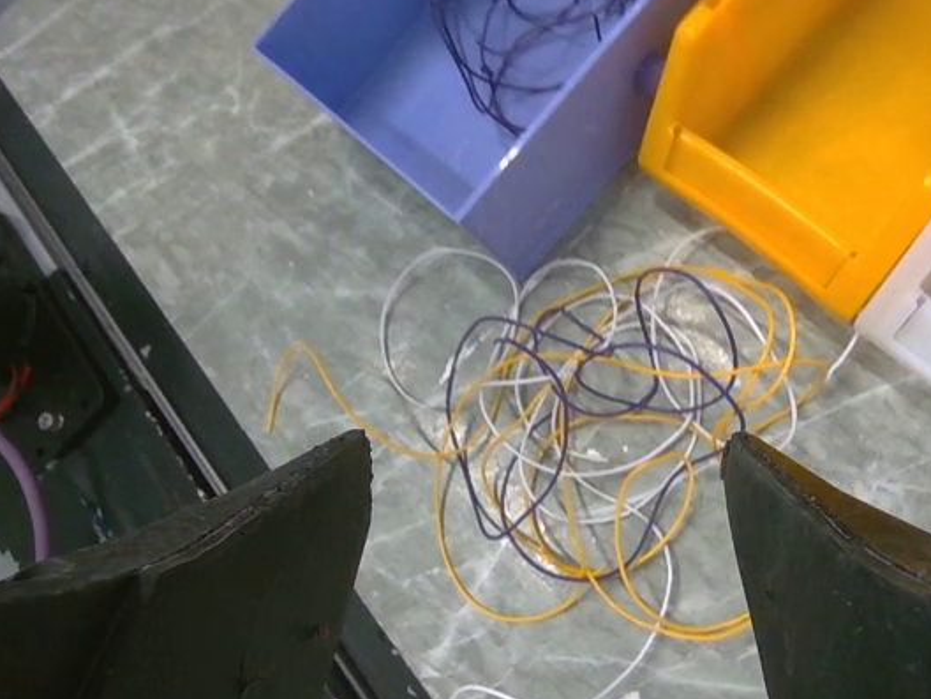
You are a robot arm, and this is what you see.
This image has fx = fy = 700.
Laterally, the yellow bin near 841,76 lies away from the gripper tips by 13.3 cm right.
Laterally, the blue bin near 355,39 lies away from the gripper tips by 11.9 cm left.
